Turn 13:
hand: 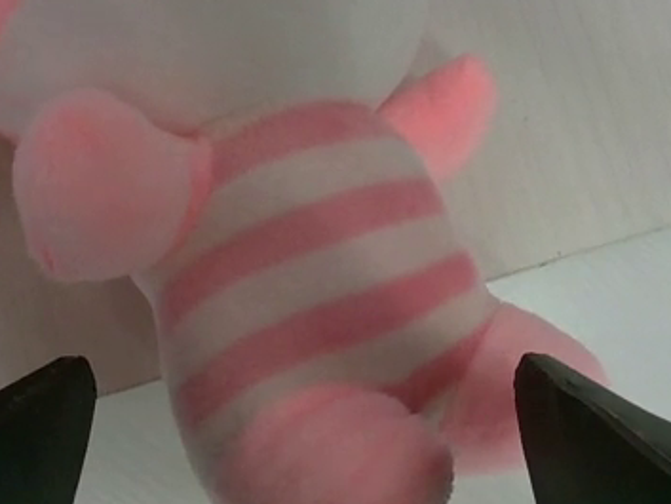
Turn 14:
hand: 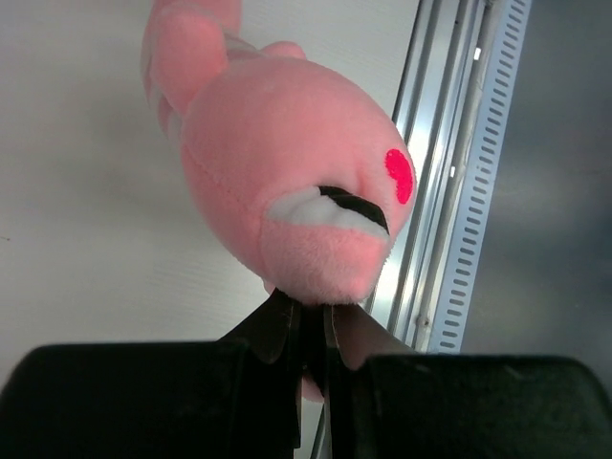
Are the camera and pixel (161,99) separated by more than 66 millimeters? yes
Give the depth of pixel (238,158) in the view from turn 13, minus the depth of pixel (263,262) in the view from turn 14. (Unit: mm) 33 millimeters
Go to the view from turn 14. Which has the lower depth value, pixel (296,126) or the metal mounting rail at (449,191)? pixel (296,126)
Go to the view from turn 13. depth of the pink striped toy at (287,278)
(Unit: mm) about 136 millimeters
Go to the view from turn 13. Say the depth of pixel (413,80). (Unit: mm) about 193 millimeters
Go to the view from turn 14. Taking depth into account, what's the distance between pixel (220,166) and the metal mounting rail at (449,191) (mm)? about 324 millimeters
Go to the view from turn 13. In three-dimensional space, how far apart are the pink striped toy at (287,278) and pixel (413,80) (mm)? about 80 millimeters
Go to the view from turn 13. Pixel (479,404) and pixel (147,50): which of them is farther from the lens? pixel (479,404)
